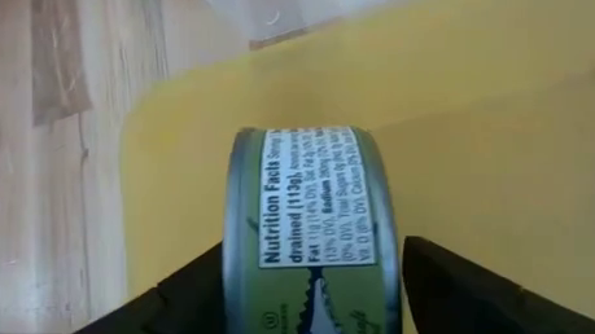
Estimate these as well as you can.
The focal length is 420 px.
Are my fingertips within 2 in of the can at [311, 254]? yes
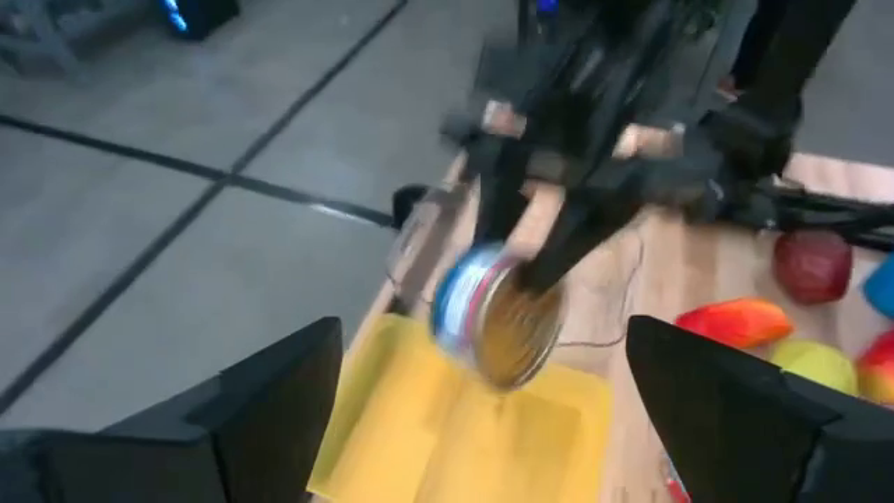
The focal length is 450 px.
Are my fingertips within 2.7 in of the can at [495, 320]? no
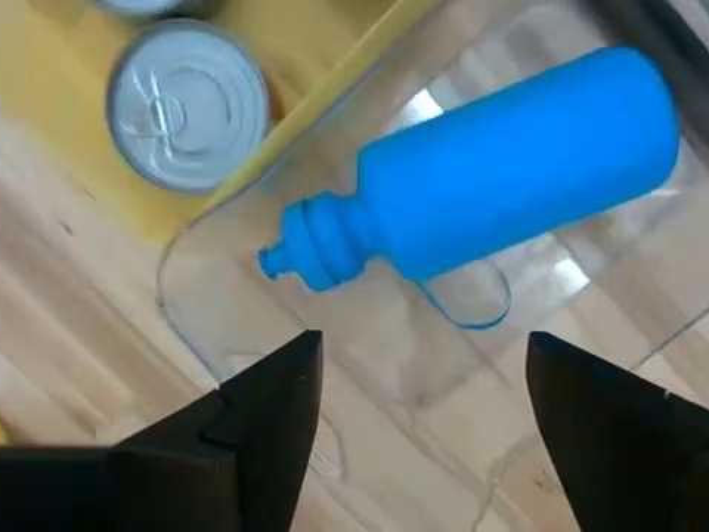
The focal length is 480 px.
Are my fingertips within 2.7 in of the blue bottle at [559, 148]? no
